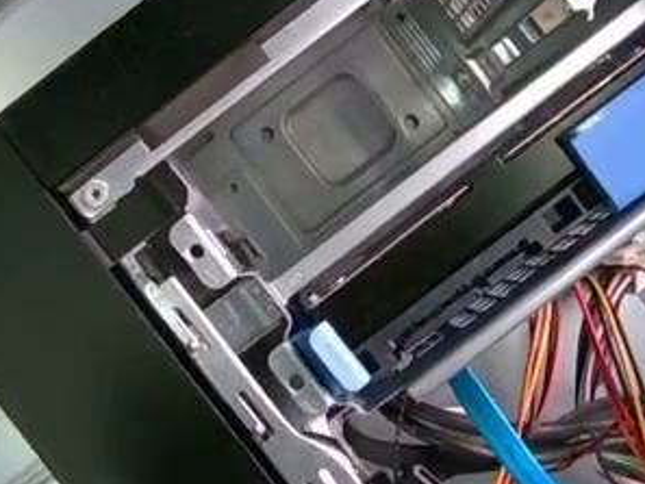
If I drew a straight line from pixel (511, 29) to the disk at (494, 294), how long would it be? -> 118 mm
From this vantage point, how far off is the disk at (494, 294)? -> 201 mm
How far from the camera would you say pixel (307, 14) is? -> 179 mm
